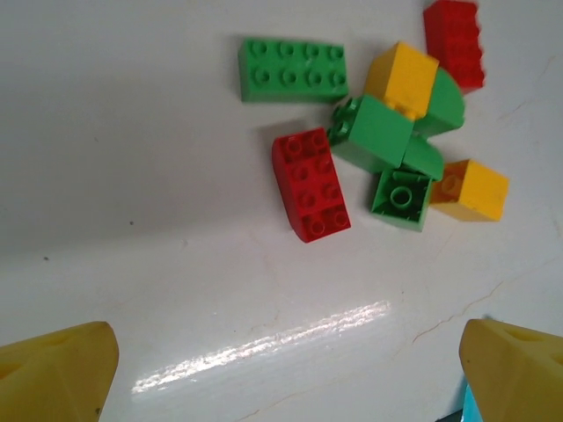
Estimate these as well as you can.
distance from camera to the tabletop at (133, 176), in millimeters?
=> 190 mm.
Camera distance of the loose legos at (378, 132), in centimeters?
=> 20.4 cm.
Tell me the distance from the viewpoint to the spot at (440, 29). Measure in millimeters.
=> 243 mm.
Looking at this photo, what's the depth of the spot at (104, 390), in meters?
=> 0.089 m.
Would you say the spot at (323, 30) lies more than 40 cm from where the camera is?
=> No.
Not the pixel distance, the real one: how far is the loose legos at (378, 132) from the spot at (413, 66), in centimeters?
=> 5.1 cm.
